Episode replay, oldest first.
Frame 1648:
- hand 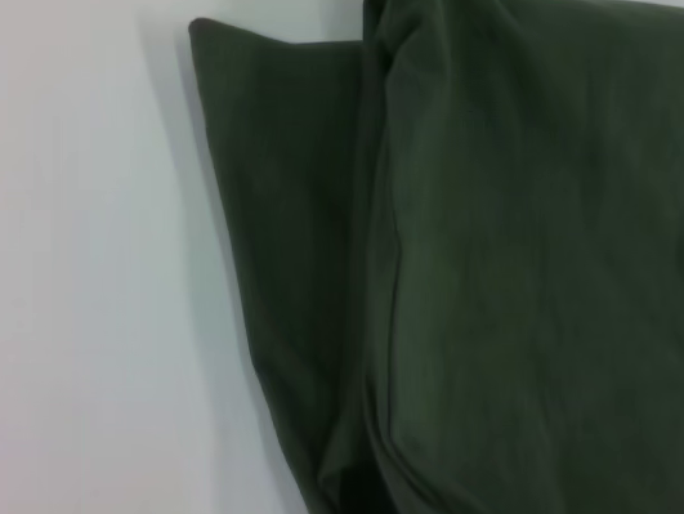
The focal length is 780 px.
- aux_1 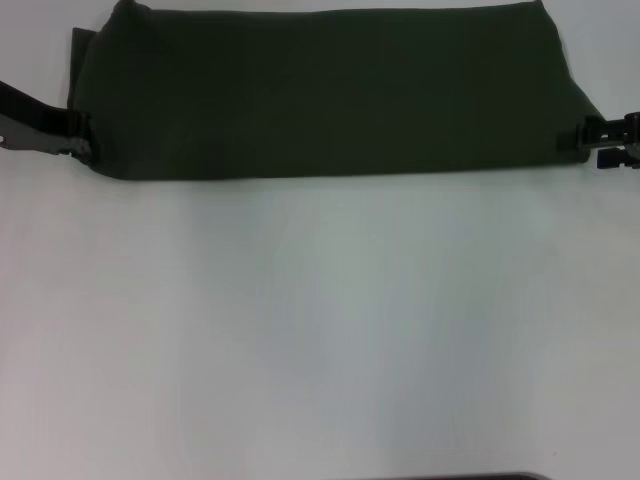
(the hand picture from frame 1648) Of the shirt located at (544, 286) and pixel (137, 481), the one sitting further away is the shirt located at (544, 286).
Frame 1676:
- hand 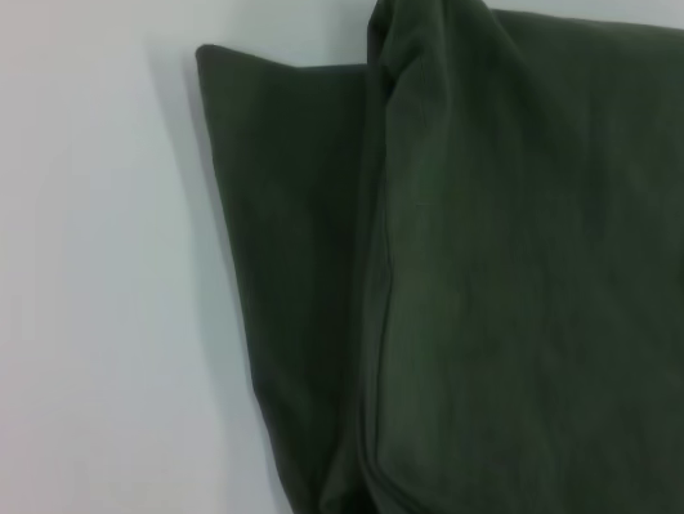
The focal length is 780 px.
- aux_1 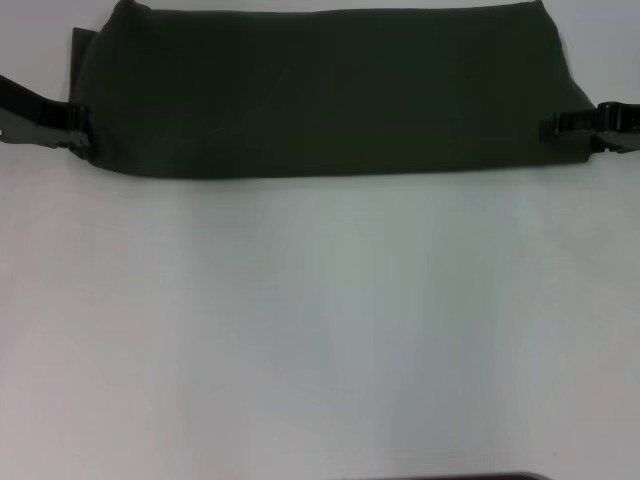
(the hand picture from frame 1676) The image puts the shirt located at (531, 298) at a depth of 0.240 metres.
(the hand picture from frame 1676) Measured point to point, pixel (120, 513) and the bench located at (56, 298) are 0.057 metres apart.
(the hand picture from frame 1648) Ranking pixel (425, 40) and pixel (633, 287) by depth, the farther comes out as pixel (633, 287).
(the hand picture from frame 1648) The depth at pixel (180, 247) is 0.214 metres.
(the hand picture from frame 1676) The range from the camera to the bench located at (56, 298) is 0.204 metres.
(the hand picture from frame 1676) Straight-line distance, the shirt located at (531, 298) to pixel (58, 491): 0.143 metres.
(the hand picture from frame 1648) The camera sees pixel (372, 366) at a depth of 0.206 metres.
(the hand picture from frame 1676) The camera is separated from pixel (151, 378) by 0.203 metres.
